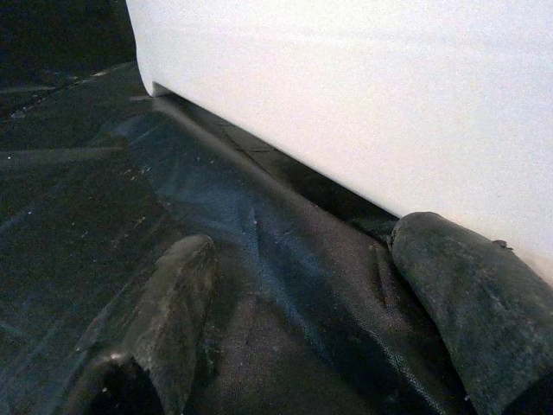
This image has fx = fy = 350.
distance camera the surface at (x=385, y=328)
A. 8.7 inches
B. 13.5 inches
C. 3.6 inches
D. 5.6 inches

C.

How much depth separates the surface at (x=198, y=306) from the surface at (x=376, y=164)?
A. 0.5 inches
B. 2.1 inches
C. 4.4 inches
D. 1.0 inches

D.

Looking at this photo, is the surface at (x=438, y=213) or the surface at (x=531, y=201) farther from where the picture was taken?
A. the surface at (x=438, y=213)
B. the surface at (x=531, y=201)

A.

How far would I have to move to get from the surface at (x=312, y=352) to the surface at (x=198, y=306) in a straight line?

1.4 inches

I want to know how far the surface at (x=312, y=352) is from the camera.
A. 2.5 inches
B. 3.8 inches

B.

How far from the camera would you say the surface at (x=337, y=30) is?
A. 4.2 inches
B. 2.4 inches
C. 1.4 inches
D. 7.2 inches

A.

